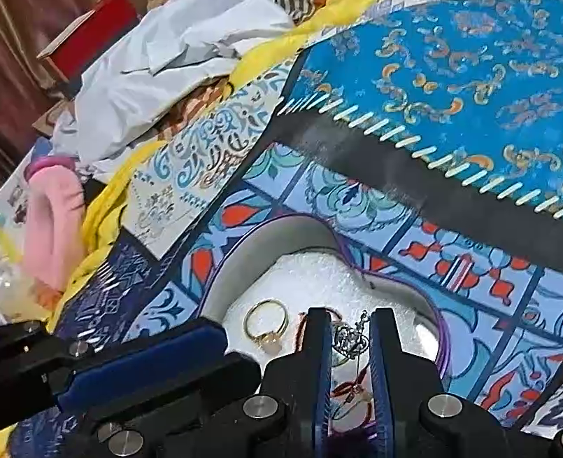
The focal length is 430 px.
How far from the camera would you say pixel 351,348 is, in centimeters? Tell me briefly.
15 centimeters, roughly.

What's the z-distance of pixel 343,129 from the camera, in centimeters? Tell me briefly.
About 23 centimeters from the camera.

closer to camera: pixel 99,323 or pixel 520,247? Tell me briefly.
That's pixel 520,247.

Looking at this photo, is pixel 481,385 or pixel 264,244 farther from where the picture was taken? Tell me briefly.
My answer is pixel 264,244.

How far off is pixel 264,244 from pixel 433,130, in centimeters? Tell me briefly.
Estimated: 11 centimeters.

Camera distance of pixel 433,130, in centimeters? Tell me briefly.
I'd estimate 22 centimeters.

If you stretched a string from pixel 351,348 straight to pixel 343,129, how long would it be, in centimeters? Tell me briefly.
13 centimeters

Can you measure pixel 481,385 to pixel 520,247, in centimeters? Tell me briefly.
roughly 7 centimeters

